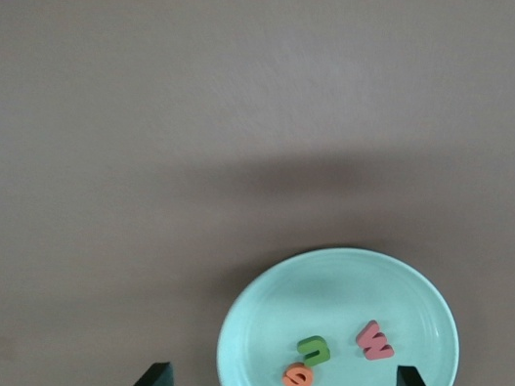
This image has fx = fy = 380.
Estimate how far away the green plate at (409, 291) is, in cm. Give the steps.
Real span ≈ 19.8 cm
Edges: (217, 354), (458, 354)
Span in pixels = 458 - 217 = 241 px
Distance = focal length * real span / span in pixels = 380 * 19.8 / 241 = 31.2 cm
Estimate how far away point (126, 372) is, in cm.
34.2
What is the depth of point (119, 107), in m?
0.28
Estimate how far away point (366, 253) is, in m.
0.29
